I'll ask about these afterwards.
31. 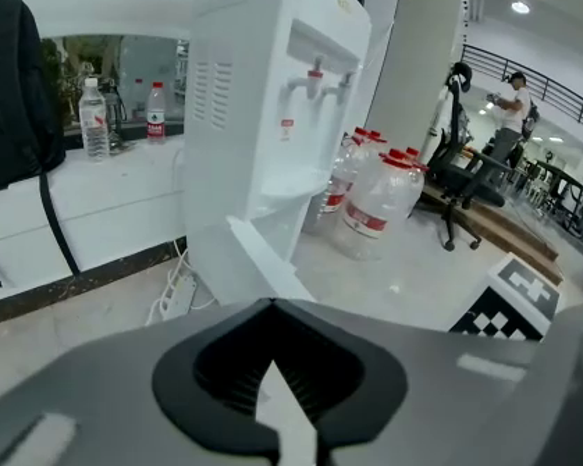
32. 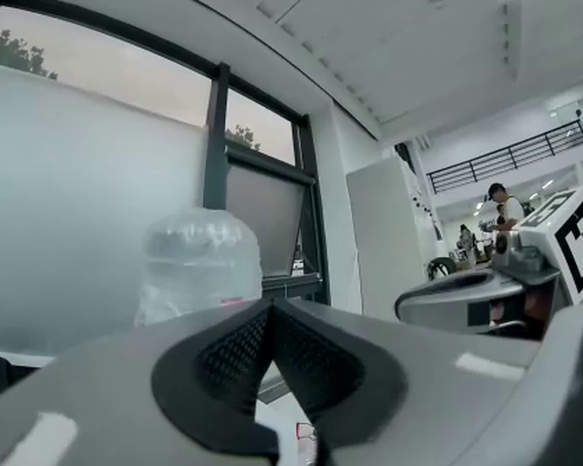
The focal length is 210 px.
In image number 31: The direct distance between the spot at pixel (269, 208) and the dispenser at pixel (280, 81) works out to 24 centimeters.
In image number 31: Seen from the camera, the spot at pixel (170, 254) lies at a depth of 71 centimeters.
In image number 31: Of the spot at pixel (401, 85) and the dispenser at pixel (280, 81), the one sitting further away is the spot at pixel (401, 85).
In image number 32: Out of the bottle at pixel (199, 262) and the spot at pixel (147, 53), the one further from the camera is the spot at pixel (147, 53).
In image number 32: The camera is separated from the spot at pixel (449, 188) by 677 centimeters.
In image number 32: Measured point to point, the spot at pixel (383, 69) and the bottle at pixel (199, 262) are 230 centimeters apart.
